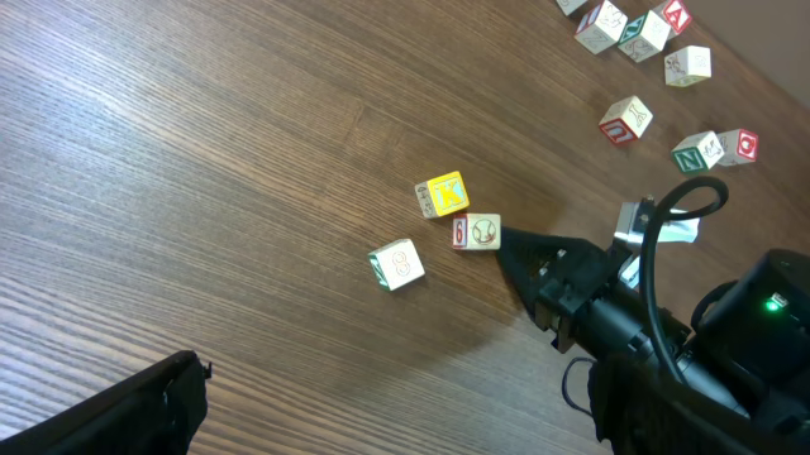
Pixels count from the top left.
### Which direction should the baseball cube seen at <625, 120> be nudged, right or left, to bring it sideways toward the yellow cube seen at <443, 197> in the picture?
left

### If someone pokes the right side of the baseball cube seen at <625, 120> from the camera's perspective, does it slide farther or closer with respect to the yellow cube seen at <443, 197>?
closer

### Scanning the photo from top to bottom, do you reach the pale cube seen at <398, 267> after the baseball cube seen at <625, 120>?
yes

